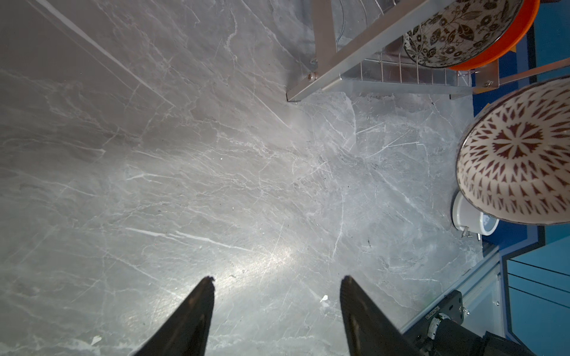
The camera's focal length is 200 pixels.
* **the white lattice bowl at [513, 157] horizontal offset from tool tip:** right by 22.6 cm
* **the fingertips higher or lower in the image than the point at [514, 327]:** higher
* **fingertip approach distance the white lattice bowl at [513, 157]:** 11.6 cm
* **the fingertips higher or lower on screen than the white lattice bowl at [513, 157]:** lower
